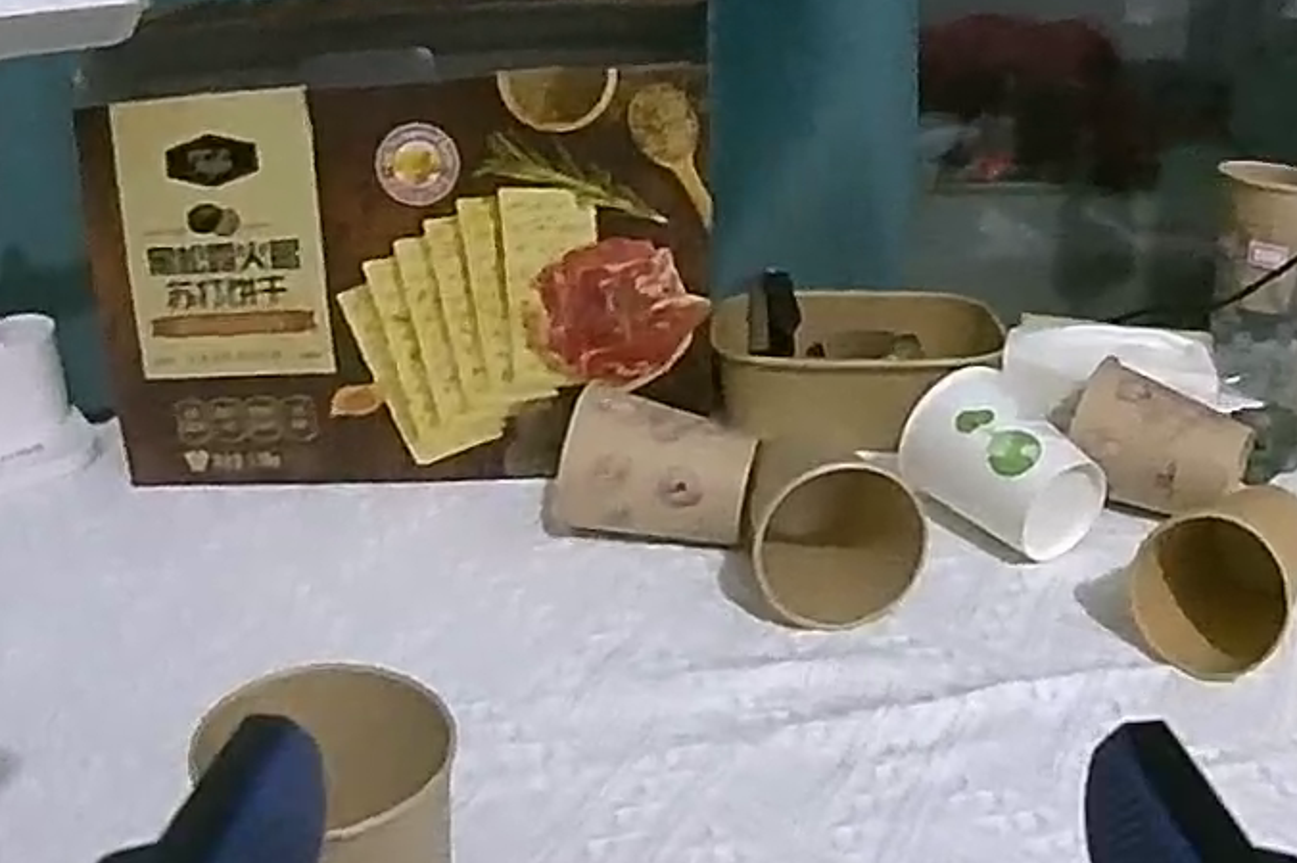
width of the white cup located at (983, 455)? -> Approximately 59 millimetres.
In the actual world, the cracker box located at (375, 231) is how far from the white cup located at (983, 455)? -> Approximately 315 millimetres.
How long do you think the white cup located at (983, 455) is? -> Approximately 100 millimetres.
